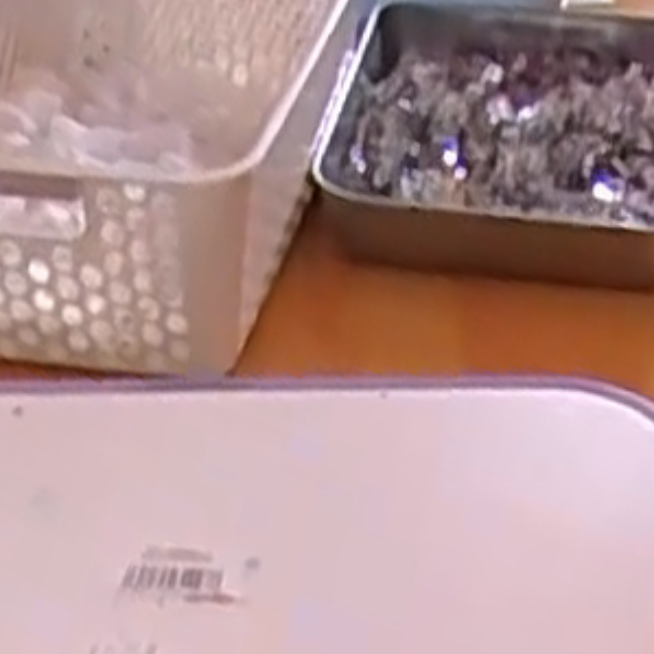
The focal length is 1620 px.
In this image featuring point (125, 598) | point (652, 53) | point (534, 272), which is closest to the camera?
point (125, 598)

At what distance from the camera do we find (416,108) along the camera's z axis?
90.3cm

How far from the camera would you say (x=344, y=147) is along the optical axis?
34.25 inches

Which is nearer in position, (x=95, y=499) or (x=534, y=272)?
(x=95, y=499)

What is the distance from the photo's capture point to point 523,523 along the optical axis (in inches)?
17.17

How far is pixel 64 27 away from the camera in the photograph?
0.995 metres

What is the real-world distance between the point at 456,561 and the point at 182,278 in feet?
0.962

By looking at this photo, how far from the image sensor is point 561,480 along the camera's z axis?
445 millimetres

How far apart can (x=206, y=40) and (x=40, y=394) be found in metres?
0.515

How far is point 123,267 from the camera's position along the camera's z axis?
69.0cm

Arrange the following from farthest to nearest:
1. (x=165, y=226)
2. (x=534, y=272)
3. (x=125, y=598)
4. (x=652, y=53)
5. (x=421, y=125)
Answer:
(x=652, y=53)
(x=421, y=125)
(x=534, y=272)
(x=165, y=226)
(x=125, y=598)

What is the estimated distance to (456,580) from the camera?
42.2 centimetres

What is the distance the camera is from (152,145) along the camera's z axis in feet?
2.753

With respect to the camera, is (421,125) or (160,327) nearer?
(160,327)

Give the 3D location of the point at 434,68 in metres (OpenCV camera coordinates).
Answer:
(0.064, -0.154, 0.967)

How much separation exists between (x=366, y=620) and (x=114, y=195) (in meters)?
0.301

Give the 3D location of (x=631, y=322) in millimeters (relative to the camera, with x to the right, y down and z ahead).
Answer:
(152, -2, 800)

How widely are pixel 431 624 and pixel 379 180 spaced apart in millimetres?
462

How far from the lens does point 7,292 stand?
0.709 meters

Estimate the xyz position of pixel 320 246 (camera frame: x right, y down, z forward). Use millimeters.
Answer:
(-3, -41, 826)

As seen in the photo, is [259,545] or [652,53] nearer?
[259,545]

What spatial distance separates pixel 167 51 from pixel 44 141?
0.525 ft
